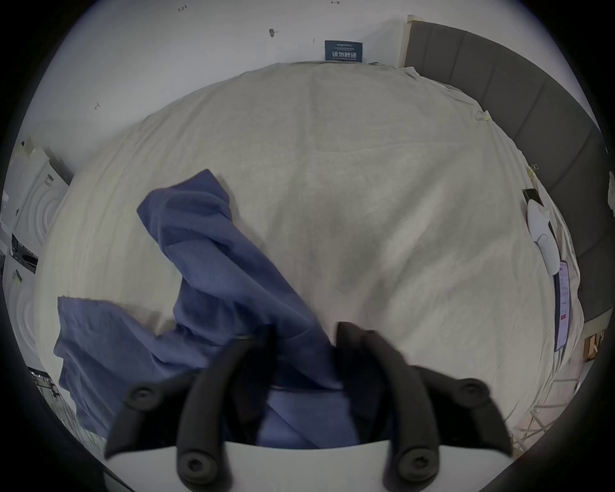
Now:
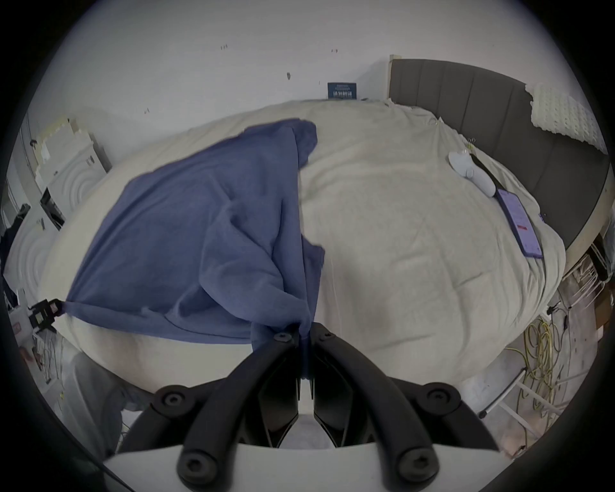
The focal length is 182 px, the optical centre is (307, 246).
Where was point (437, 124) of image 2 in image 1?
[486, 120]
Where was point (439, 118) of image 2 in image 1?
[486, 112]
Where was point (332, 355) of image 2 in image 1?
on the gripper
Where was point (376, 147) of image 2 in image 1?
[453, 191]
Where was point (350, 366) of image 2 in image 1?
on the gripper
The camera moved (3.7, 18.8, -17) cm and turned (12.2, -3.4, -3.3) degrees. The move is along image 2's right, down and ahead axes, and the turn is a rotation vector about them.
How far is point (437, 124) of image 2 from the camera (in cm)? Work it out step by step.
In image 1: (486, 120)
Lens distortion: too large to triangulate
Depth by eye ≈ 43.0 cm
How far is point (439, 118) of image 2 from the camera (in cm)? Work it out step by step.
In image 1: (486, 112)
Lens distortion: too large to triangulate
Depth by eye ≈ 44.6 cm
